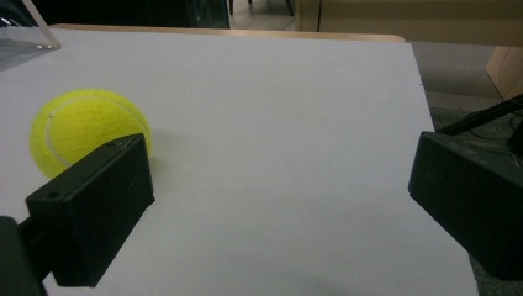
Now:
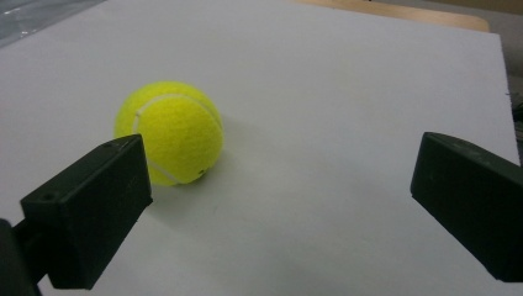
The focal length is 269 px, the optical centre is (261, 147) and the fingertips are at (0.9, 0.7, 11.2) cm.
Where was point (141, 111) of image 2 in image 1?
[54, 113]
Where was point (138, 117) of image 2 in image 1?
[51, 118]
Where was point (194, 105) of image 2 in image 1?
[112, 105]
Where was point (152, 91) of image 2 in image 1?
[68, 95]
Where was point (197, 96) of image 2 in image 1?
[117, 99]
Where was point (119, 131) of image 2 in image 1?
[32, 136]
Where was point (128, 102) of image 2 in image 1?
[43, 107]
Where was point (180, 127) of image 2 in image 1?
[96, 124]
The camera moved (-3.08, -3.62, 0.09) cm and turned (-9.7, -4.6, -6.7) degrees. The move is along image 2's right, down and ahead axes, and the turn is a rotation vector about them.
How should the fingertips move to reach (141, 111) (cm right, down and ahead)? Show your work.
Same point in image 1: (54, 113)
Lens distortion: small
Without the rotation = (54, 113) rotated by (9.7, 4.6, 6.7) degrees = (86, 46)
Shift in y = 46 - 111 = -65 px
Pixels from centre = 46 - 147 = -101 px
Depth = (focal length · move down - pixels from centre · move ahead) / shift = (269 · (-3.62) - (-101) · 0.09) / (-65) = (-973.78 - (-9.09)) / (-65) = -964.69 / (-65) = 14.8 cm
Right of the camera = (x - centre x) · depth / focal length = (141 - 261) · 14.8 / 269 = -6.6 cm
Down from the camera = (y - centre y) · depth / focal length = (111 - 147) · 14.8 / 269 = -2.0 cm
From the fingertips = (right, down, depth) - fingertips = (-6.6, -2.0, 14.8) - (0.9, 0.7, 11.2) = (-7.5, -2.7, 3.6) cm
Between the fingers? no
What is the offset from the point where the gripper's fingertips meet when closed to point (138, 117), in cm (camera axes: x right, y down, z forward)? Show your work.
Same point in image 1: (51, 118)
Lens distortion: small
Without the rotation = (51, 118) rotated by (9.7, 4.6, 6.7) degrees = (84, 51)
Shift in y = 51 - 117 = -66 px
Pixels from centre = 51 - 147 = -96 px
Depth = (focal length · move down - pixels from centre · move ahead) / shift = (269 · (-3.62) - (-96) · 0.09) / (-66) = (-973.78 - (-8.64)) / (-66) = -965.14 / (-66) = 14.6 cm
Right of the camera = (x - centre x) · depth / focal length = (138 - 261) · 14.6 / 269 = -6.7 cm
Down from the camera = (y - centre y) · depth / focal length = (117 - 147) · 14.6 / 269 = -1.6 cm
From the fingertips = (right, down, depth) - fingertips = (-6.7, -1.6, 14.6) - (0.9, 0.7, 11.2) = (-7.6, -2.3, 3.4) cm
Between the fingers? no
